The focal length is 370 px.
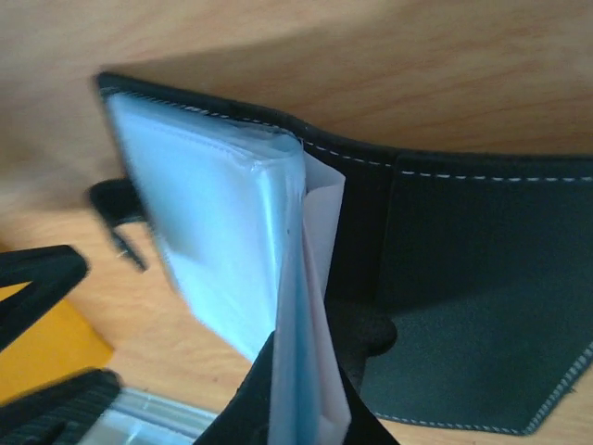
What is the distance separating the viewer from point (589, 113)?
0.234ft

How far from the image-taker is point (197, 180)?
100 millimetres

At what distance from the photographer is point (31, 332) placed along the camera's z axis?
22.7cm

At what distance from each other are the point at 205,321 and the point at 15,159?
0.11 metres

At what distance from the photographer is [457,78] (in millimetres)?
76

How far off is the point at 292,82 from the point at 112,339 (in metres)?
0.26

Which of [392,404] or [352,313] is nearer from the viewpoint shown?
[352,313]

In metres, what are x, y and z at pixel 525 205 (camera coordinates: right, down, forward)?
(0.053, -0.003, 0.083)

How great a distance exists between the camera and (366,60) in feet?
0.27

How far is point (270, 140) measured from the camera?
8.2 centimetres

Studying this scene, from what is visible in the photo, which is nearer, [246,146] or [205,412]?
[246,146]

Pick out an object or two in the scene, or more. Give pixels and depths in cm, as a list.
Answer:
- black cover (482, 315): 10.3 cm

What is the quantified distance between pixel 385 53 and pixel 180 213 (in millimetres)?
77

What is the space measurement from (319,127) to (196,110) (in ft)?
0.11

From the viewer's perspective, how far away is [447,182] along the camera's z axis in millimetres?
83

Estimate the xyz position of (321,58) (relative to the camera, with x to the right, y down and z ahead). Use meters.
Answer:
(0.006, -0.037, 0.084)

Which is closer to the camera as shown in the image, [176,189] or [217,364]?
[176,189]

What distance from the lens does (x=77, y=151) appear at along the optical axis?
14.2cm
